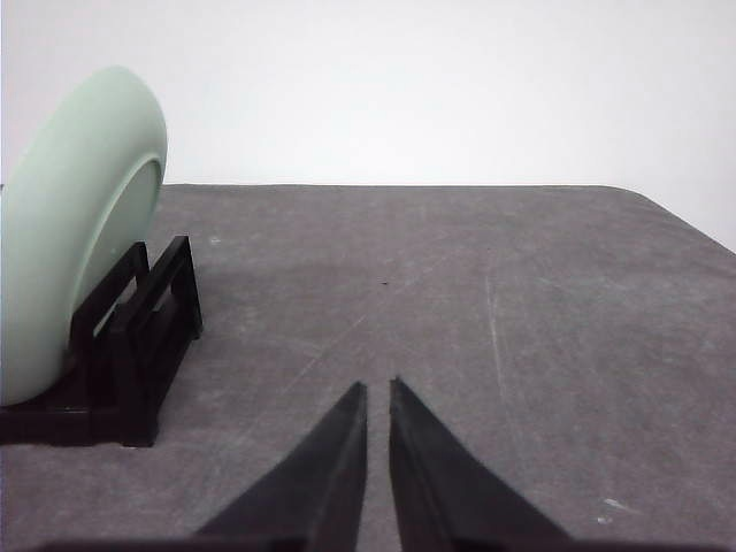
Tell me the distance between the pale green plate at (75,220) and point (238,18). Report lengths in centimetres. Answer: Around 48.2 cm.
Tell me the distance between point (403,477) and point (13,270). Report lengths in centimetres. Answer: Around 19.4 cm.
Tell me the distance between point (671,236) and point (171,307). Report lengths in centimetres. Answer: Around 52.8 cm.
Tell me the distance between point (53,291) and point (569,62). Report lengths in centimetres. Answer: Around 64.6 cm.
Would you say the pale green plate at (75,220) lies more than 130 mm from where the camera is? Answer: Yes.
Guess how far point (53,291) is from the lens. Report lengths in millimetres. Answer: Around 228 mm.
